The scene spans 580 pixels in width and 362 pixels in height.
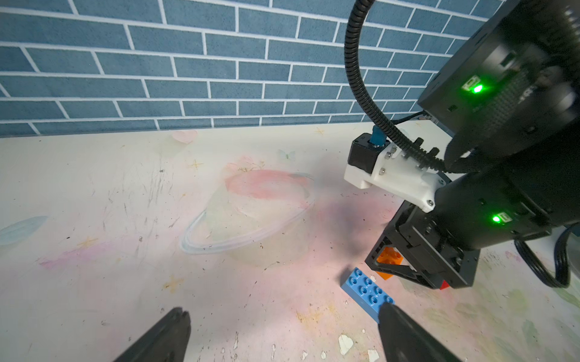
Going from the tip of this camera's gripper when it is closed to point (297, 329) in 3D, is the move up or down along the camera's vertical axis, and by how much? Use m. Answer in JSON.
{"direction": "down", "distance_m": 0.107}

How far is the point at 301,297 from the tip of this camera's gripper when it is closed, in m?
0.199

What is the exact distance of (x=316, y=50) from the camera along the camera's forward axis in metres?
0.448

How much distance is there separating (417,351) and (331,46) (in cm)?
52.8

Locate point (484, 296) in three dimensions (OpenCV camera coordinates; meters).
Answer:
(0.319, 0.152, 0.320)

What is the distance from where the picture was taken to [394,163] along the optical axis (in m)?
0.192

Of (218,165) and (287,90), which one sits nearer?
(218,165)

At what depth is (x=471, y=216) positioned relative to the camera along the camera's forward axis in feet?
0.489

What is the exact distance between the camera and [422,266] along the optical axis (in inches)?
7.01

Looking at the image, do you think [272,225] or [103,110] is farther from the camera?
[103,110]

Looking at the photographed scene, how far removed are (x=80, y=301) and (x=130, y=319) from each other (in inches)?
2.51

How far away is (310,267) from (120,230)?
0.925 ft

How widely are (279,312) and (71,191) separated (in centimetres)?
36.6

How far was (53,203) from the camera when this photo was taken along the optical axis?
30.4cm

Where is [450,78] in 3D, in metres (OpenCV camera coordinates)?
(0.091, -0.058, 0.110)

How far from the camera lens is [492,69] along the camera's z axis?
9.8 cm

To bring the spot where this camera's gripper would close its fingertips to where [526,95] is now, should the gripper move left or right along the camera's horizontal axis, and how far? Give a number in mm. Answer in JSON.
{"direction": "right", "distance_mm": 108}

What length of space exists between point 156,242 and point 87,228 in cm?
10.0

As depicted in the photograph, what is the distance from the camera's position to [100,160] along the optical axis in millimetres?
366

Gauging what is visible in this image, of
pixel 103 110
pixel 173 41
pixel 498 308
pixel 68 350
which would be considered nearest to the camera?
pixel 68 350

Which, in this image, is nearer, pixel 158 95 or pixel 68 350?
pixel 68 350

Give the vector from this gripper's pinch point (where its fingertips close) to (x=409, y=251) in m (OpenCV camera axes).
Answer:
(0.110, -0.003, 0.082)

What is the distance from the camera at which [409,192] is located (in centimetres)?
18.1

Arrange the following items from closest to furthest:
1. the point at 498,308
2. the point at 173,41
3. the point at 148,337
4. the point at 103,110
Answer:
the point at 148,337, the point at 498,308, the point at 173,41, the point at 103,110

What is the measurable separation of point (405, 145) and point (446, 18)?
56.2cm

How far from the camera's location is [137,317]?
0.235 meters

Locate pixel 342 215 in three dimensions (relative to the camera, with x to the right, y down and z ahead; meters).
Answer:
(0.109, 0.039, 0.373)
